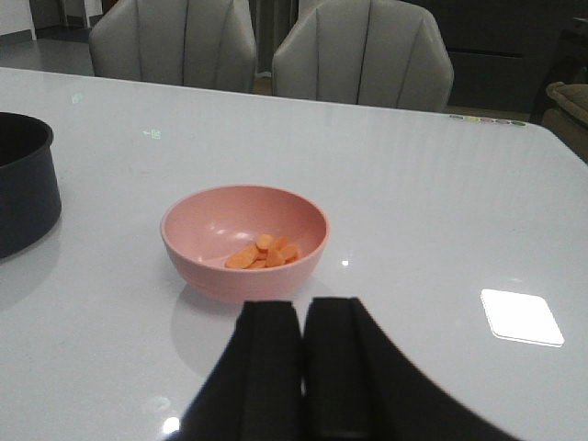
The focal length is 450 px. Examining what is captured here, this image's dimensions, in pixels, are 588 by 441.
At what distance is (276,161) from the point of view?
61.9 centimetres

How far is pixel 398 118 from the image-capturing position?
0.818m

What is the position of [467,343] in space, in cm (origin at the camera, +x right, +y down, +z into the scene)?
(13.3, 10.0, 34.3)

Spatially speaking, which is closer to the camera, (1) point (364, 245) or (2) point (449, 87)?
(1) point (364, 245)

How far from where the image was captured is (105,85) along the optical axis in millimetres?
879

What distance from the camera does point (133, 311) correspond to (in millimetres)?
350

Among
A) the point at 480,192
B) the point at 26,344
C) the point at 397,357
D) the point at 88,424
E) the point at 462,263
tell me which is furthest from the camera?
the point at 480,192

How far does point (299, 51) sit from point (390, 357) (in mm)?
1193

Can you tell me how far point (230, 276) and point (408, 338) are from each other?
14.4 cm

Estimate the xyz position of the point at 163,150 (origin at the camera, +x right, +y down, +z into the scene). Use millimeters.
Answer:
(-175, -82, 625)

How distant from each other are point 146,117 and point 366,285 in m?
0.503

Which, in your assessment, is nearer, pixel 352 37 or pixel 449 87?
pixel 449 87

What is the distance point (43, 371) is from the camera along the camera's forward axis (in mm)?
297

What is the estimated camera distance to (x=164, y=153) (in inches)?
24.26

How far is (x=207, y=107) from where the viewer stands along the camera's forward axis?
799mm

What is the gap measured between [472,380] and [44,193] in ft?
1.254

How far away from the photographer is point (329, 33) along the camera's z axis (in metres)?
1.223

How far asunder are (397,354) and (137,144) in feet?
1.990

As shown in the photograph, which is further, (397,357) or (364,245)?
(364,245)

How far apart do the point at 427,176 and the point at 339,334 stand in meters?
0.539

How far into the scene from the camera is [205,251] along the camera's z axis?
399 mm

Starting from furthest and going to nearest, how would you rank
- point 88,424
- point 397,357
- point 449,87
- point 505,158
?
1. point 449,87
2. point 505,158
3. point 88,424
4. point 397,357

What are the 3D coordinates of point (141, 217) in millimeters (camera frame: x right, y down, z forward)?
(-155, 8, 468)
